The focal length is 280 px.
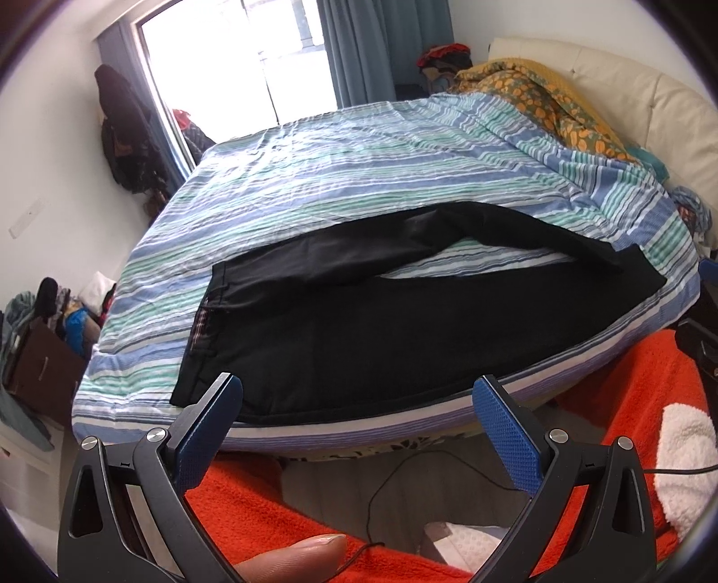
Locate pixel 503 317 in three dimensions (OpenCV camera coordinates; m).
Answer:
(0.218, 0.033, 0.363)

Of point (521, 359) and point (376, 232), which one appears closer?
point (521, 359)

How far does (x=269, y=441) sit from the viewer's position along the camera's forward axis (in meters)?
0.32

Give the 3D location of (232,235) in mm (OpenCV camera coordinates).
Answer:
(-318, -155, 653)

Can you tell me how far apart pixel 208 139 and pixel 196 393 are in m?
3.12

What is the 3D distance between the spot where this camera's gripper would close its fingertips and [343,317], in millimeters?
285

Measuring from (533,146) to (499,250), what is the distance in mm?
608

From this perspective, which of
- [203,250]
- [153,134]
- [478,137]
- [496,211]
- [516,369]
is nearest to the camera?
[516,369]

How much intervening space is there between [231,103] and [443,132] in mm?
2523

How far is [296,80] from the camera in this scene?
214.8cm

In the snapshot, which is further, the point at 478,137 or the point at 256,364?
the point at 478,137

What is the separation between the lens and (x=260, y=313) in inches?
17.61

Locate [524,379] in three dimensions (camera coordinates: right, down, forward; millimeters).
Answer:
(229, 113, 309)

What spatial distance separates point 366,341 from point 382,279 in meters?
0.12

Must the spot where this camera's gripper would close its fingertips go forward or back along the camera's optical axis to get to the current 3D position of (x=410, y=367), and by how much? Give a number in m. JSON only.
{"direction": "forward", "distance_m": 0.214}

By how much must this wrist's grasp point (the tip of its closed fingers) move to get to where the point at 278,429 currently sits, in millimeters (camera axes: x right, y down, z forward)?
(-100, 139, 187)

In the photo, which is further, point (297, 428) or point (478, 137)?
point (478, 137)

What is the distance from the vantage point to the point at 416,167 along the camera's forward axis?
0.77 m

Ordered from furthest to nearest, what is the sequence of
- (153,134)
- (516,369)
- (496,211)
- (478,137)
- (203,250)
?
(153,134) → (478,137) → (203,250) → (496,211) → (516,369)

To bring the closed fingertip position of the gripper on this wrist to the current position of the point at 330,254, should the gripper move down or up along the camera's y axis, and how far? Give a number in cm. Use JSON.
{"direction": "up", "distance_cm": 11.0}

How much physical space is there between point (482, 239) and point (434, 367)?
28.2 centimetres

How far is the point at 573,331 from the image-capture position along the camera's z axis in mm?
319

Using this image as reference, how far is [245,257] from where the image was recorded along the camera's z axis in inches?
22.51

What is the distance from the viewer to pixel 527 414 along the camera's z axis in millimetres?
76

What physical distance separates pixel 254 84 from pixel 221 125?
596mm

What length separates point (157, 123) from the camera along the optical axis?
5.505 ft

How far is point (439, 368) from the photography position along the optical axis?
33.6 centimetres
